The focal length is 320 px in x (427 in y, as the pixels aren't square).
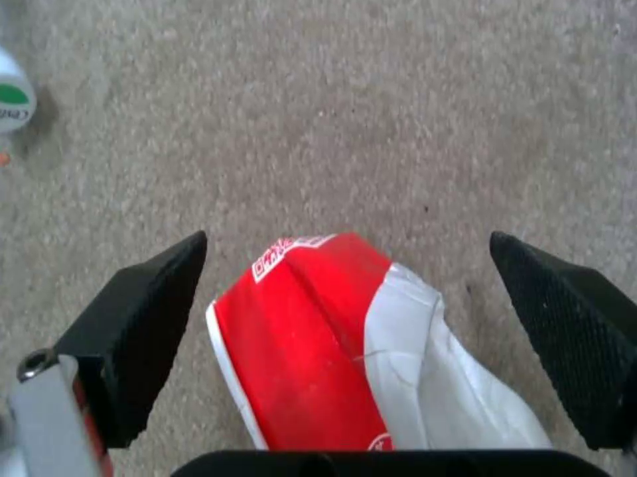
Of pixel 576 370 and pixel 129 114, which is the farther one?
pixel 129 114

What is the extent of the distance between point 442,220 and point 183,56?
17.7 centimetres

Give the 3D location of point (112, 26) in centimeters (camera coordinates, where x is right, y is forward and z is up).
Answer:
(-14.0, 21.5, 10.7)

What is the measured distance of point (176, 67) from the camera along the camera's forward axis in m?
0.206

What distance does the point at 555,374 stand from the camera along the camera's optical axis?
89 millimetres

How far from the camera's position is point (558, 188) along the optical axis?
0.561 ft

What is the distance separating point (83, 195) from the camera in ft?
0.664

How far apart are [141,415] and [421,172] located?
155 mm

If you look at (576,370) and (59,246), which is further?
(59,246)

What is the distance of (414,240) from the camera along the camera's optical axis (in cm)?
17.6

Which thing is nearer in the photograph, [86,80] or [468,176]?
[468,176]

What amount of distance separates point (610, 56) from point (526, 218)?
3.30 inches

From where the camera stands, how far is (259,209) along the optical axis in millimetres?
188

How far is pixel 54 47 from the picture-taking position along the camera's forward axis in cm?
21.9

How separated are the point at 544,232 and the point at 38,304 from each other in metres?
0.296

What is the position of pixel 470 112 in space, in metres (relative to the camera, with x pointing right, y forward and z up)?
(0.085, 0.181, 0.053)

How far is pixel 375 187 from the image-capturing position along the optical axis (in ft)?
0.597

